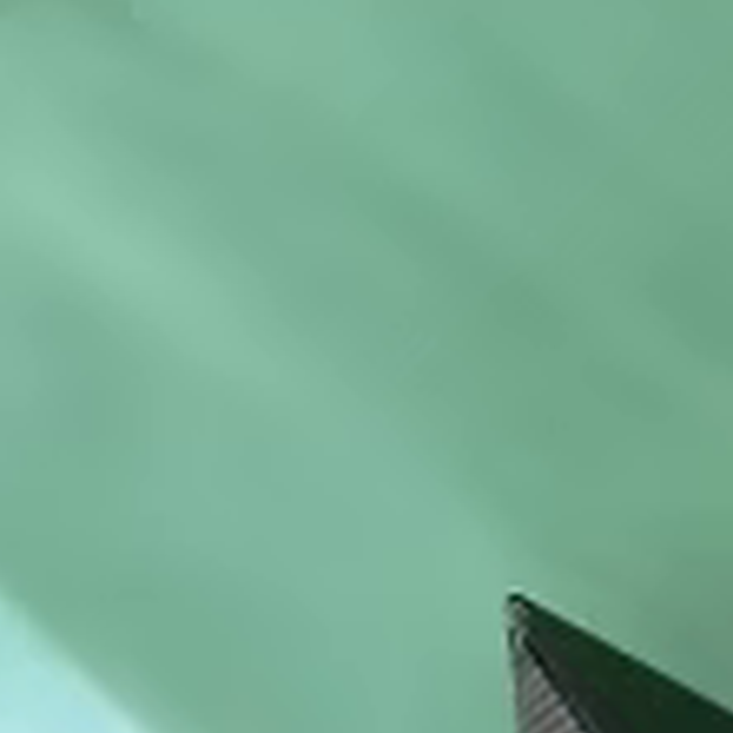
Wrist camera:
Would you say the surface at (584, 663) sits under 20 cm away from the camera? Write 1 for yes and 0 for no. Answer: 1
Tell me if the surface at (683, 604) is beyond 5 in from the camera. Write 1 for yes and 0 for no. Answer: 1
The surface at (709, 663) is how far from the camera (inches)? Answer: 11.1
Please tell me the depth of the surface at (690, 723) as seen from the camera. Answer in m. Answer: 0.139
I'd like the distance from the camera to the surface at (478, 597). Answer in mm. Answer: 297
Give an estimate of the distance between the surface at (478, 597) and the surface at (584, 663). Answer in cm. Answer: 14.4
